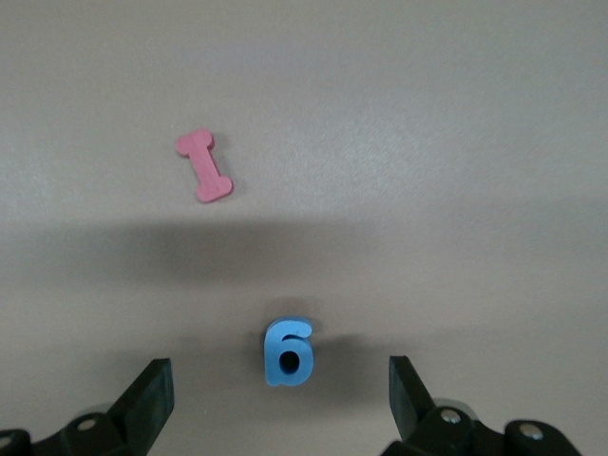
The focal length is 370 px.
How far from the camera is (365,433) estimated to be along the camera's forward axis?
0.188 meters

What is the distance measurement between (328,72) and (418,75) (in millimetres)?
44

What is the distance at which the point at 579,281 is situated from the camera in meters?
0.188

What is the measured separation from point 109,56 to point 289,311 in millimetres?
148

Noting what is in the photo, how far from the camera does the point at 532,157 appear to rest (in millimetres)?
182

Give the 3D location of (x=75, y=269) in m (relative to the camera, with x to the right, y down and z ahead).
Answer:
(-0.112, 0.019, 0.176)

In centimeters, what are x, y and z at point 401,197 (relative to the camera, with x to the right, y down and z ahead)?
(4.7, -1.6, 18.1)

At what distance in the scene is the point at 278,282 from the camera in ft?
0.596

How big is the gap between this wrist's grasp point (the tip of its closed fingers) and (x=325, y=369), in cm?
3.2

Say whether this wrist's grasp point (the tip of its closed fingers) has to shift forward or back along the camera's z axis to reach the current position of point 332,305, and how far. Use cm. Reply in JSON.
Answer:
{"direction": "forward", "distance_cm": 2.0}

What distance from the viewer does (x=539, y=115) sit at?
0.181 m

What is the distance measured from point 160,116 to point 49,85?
0.052 meters

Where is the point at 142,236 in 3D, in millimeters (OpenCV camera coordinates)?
(-79, 3, 177)

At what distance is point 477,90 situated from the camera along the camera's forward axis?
0.179m

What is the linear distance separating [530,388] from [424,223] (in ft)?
0.343

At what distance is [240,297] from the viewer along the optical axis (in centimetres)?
18.1

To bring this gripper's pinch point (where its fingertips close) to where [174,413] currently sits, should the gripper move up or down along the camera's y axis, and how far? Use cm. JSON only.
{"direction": "down", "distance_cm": 3.3}

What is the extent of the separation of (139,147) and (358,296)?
12.9cm

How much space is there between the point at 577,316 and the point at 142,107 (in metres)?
0.241

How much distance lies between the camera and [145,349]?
18.1cm

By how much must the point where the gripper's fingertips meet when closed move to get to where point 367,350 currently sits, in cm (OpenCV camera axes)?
(4.2, 0.1, 2.2)

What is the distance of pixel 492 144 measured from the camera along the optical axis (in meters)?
0.181
